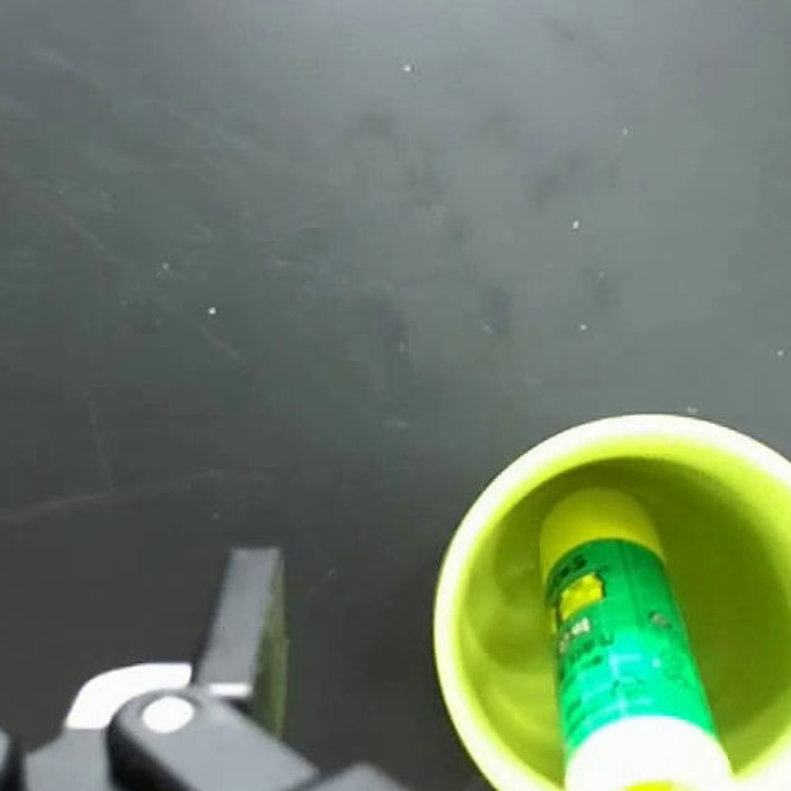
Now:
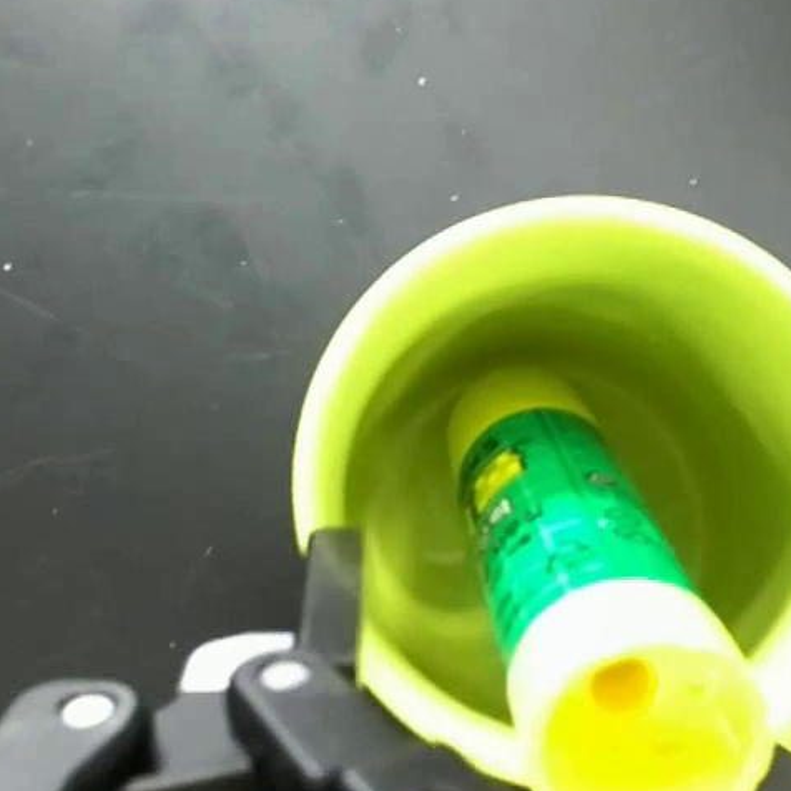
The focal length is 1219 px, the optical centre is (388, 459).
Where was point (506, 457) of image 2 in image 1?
[590, 580]
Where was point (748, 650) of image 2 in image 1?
[743, 767]
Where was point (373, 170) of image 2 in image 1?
[521, 291]
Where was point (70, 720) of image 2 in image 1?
on the gripper
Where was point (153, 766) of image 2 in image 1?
on the gripper
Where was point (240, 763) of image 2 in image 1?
on the gripper
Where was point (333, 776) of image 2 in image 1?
on the gripper
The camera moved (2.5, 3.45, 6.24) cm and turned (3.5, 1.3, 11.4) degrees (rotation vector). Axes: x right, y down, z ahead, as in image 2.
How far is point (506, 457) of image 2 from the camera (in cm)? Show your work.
Same point in image 1: (590, 580)
Lens distortion: small
With the camera's turn undone = (590, 580) rotated by (-3.5, -1.3, -11.4) degrees = (591, 615)
Shift in y = 615 - 457 = 158 px
Pixels from centre = 615 - 459 = 156 px
Depth = (focal length · move down - pixels from centre · move ahead) / shift = (1219 · 3.45 - 156 · 6.24) / 158 = (4205.55 - 973.44) / 158 = 3232.11 / 158 = 20.5 cm
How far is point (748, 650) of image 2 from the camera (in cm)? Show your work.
Same point in image 1: (743, 767)
Lens distortion: small
With the camera's turn undone = (743, 767) rotated by (-3.5, -1.3, -11.4) degrees = (780, 770)
Shift in y = 770 - 650 = 120 px
Pixels from centre = 770 - 459 = 311 px
Depth = (focal length · move down - pixels from centre · move ahead) / shift = (1219 · 3.45 - 311 · 6.24) / 120 = (4205.55 - 1940.64) / 120 = 2264.91 / 120 = 18.9 cm
